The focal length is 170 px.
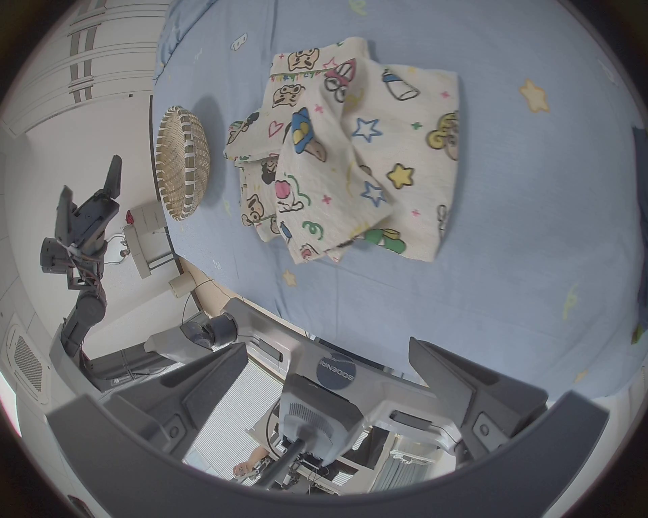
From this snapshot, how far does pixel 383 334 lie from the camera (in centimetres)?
26.1

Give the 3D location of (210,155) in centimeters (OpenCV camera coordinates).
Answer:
(-25.5, -23.3, 31.6)

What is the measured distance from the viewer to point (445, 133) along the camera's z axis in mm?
104

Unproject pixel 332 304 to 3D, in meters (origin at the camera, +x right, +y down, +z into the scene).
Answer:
(0.016, 0.077, 0.295)

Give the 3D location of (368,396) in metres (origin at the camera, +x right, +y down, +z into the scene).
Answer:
(0.084, 0.255, 0.268)

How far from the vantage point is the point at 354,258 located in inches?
9.34

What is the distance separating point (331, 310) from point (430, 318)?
160 mm

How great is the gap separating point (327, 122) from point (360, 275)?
188 millimetres

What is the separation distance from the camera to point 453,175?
4.76 inches

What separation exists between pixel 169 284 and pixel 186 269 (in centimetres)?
50.8

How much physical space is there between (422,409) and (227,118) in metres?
0.659

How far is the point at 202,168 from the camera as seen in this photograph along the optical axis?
0.927 feet

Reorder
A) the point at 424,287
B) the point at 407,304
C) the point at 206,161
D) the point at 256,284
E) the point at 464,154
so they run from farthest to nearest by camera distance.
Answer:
the point at 256,284 → the point at 206,161 → the point at 407,304 → the point at 424,287 → the point at 464,154

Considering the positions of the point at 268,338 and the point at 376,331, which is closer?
the point at 376,331

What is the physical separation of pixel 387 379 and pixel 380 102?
1.346 feet

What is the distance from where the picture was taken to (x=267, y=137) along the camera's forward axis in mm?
183

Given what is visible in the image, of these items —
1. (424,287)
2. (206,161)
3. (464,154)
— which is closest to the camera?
(464,154)

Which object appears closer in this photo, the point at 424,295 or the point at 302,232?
the point at 302,232

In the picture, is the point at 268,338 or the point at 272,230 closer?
the point at 272,230

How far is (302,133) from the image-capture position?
134 millimetres

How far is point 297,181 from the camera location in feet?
0.481

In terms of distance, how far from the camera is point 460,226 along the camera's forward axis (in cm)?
15.2

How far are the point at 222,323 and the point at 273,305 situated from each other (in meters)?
0.174
